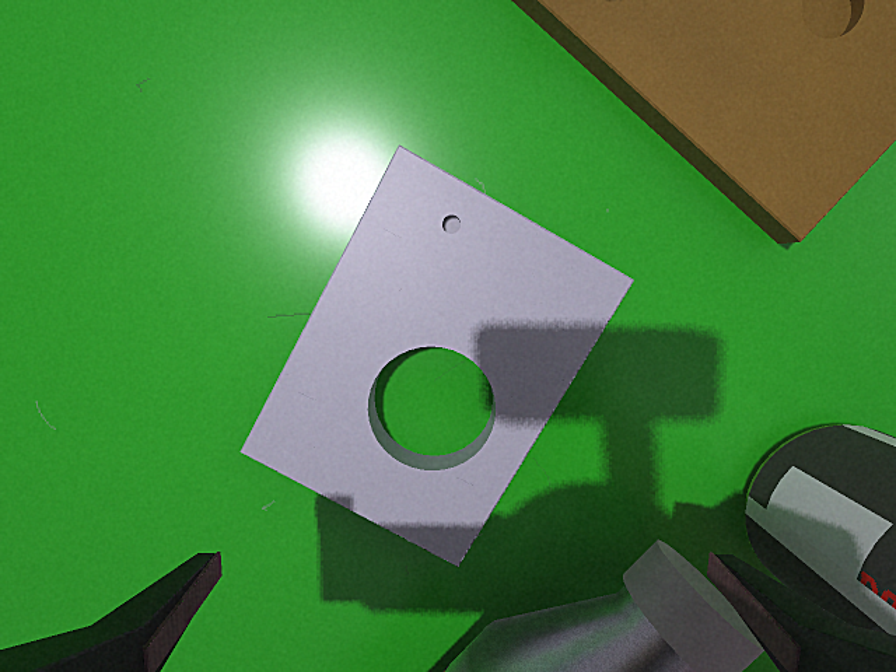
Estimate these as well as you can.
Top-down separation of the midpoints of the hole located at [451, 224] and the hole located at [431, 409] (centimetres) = 5
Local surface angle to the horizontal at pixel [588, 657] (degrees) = 67
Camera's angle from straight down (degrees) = 8
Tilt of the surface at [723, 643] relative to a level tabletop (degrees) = 8
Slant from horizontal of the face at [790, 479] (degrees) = 90
